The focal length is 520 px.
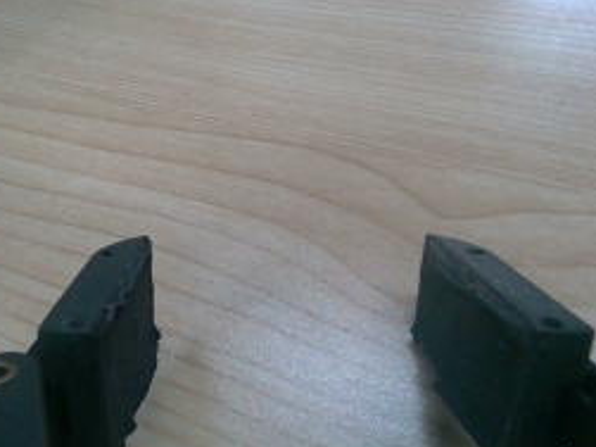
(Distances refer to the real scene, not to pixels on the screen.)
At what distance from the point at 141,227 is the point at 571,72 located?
124mm

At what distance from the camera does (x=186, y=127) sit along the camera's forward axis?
15.4 centimetres

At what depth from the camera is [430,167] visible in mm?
137

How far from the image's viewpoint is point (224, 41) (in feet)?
0.58

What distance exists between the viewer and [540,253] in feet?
0.39

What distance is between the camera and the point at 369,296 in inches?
4.63

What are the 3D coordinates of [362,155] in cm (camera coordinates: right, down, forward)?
(1.7, -1.8, 14.1)

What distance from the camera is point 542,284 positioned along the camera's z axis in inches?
4.57

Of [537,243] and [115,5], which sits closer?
[537,243]

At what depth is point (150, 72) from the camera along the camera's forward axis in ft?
0.56

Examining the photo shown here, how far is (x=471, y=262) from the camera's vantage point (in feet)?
0.28

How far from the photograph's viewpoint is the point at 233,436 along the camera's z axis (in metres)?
0.10

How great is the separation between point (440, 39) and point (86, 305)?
136mm

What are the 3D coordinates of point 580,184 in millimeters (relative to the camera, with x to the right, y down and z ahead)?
(66, -9, 130)

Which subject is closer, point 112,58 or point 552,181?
point 552,181

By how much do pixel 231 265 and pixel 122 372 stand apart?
0.06 meters

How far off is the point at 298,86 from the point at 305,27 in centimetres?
2.9

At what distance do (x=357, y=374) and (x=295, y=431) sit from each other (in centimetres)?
1.7

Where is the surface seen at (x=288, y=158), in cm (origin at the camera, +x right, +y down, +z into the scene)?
(-0.3, -1.8, 14.3)

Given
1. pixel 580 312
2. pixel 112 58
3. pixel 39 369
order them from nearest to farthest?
pixel 39 369
pixel 580 312
pixel 112 58

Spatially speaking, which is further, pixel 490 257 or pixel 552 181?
pixel 552 181

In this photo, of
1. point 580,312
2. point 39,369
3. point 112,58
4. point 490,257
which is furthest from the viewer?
point 112,58

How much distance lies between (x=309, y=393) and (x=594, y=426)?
0.175 feet
